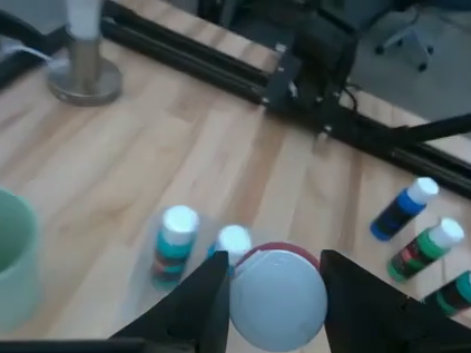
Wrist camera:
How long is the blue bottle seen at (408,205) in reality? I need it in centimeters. ~10.2 centimeters.
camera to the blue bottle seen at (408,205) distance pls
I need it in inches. ~17.0 inches.
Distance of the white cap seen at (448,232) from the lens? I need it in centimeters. ~38.1 centimeters.
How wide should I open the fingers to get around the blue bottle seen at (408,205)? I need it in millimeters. ~32 millimeters.
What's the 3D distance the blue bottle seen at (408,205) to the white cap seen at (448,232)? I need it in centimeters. ~6.1 centimeters.
